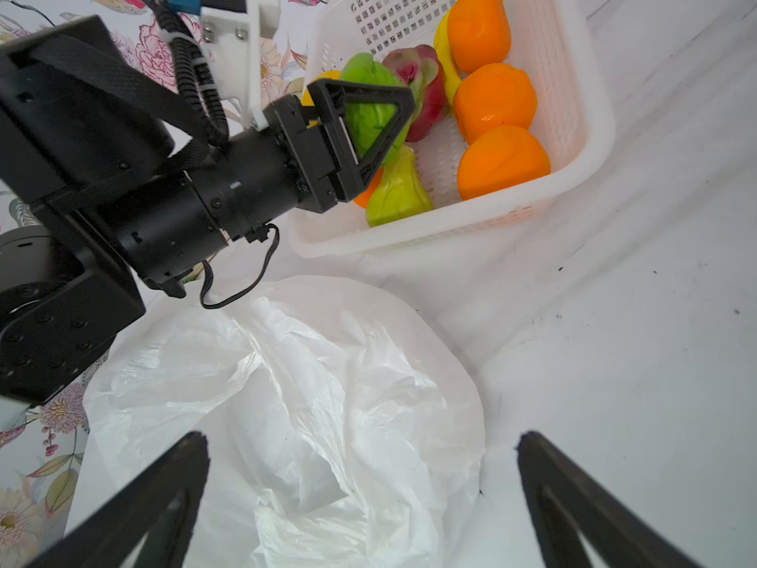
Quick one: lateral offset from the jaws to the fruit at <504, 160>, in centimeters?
12.4 centimeters to the right
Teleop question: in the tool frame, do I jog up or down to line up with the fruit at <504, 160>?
Up
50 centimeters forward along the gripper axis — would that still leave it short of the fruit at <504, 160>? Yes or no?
No
